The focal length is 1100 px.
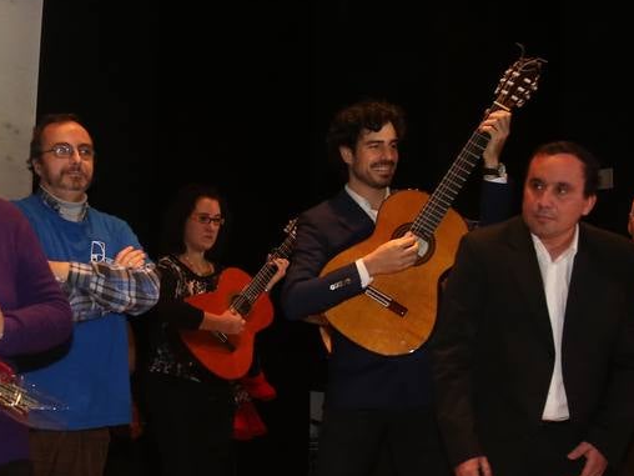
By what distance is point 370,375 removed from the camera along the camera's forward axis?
134 inches

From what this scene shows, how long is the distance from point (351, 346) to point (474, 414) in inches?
20.2

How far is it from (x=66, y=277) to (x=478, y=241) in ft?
3.82

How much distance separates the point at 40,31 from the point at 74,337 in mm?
3180

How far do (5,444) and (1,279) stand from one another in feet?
1.13

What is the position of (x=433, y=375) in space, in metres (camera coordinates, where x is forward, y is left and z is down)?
(3.19, -0.33, 0.40)

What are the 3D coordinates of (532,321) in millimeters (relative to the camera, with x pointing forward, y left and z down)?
(3081, -587, 233)

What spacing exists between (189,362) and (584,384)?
2.15 m

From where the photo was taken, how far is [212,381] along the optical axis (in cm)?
485

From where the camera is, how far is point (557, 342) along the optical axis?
3.11m

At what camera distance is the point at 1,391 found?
6.79ft

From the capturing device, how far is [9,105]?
5.70 m

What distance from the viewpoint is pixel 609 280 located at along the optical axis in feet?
10.5

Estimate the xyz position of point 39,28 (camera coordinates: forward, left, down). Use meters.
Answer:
(5.94, 1.52, -1.15)

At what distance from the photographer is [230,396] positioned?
16.1 ft

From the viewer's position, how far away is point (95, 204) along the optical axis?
6.46 metres

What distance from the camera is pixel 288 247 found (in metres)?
4.80
